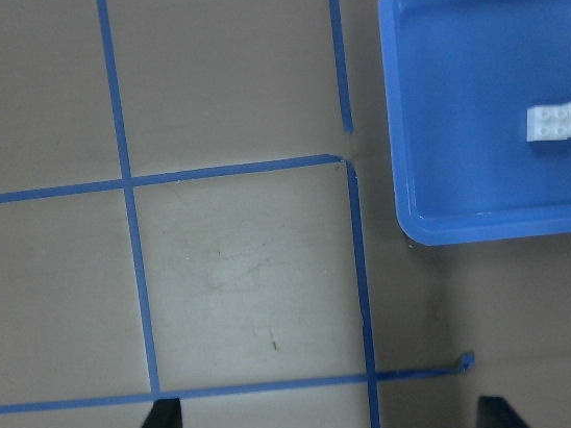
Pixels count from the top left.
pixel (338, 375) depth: 0.486 m.
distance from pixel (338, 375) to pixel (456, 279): 0.153 m.
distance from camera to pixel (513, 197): 0.461 m.
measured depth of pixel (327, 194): 0.473 m.
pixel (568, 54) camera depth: 0.445 m.
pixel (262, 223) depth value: 0.479 m.
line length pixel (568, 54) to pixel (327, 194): 0.258 m.
